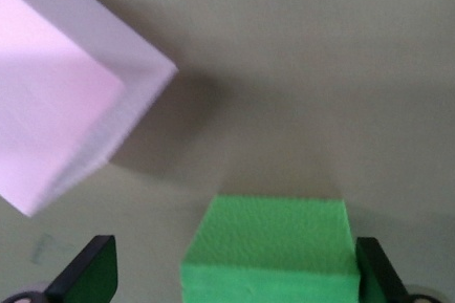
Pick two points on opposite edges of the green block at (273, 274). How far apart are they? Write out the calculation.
Actual size ~ 5.9 cm
Opposite edges: (181, 274), (358, 274)
Size in the image = 358 - 181 = 177 px
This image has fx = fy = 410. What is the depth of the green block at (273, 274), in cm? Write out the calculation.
Distance from the camera = focal length * actual size / size in the image = 410 * 5.9 / 177 = 13.7 cm
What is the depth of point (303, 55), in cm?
17.5
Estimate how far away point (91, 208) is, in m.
0.197
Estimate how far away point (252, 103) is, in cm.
18.1
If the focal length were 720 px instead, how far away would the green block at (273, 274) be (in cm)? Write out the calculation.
Distance from the camera = focal length * actual size / size in the image = 720 * 5.9 / 177 = 24.0 cm
